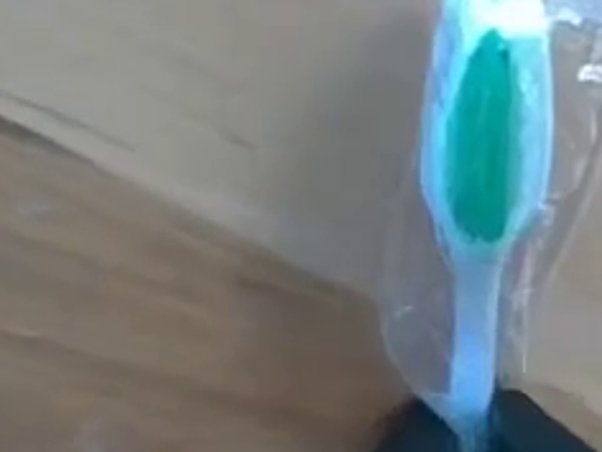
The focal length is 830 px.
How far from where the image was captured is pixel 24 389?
0.08 meters

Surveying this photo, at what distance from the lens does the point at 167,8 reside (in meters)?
0.08

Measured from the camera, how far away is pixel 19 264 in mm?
81

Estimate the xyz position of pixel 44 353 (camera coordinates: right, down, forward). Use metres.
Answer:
(-0.025, 0.013, 0.083)

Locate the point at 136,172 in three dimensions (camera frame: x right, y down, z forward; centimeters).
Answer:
(-1.5, -0.5, 8.1)

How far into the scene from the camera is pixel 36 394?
8.5 cm

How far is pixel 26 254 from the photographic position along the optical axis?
0.08 metres

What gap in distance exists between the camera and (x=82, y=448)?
8.8 centimetres

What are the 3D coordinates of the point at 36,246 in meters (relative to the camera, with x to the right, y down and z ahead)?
(-0.024, 0.002, 0.081)

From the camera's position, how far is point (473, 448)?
9.0cm

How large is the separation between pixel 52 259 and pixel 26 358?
0.01 metres

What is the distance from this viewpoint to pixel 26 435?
8.5 centimetres

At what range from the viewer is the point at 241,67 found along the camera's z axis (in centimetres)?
7.9
